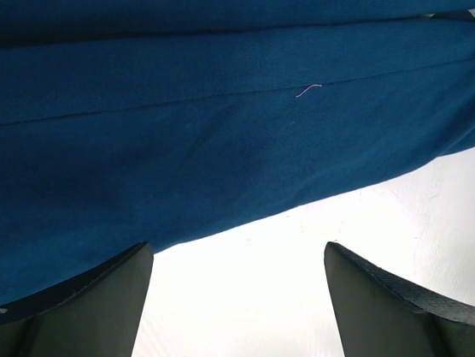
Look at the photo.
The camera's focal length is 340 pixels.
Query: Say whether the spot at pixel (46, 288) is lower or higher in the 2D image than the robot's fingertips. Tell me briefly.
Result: The spot at pixel (46, 288) is lower in the 2D image.
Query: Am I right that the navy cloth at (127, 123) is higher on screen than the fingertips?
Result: Yes.
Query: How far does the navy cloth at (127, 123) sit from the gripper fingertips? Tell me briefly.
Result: Something like 7.0 centimetres.
